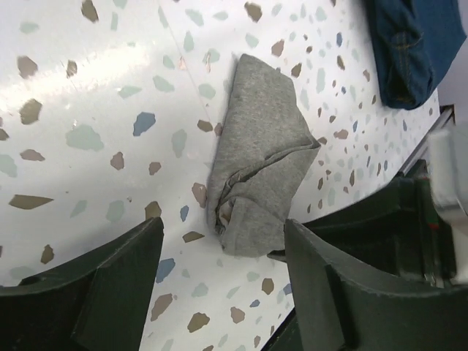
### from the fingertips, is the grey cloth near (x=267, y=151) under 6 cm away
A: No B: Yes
A

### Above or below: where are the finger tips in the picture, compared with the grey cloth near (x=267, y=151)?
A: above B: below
B

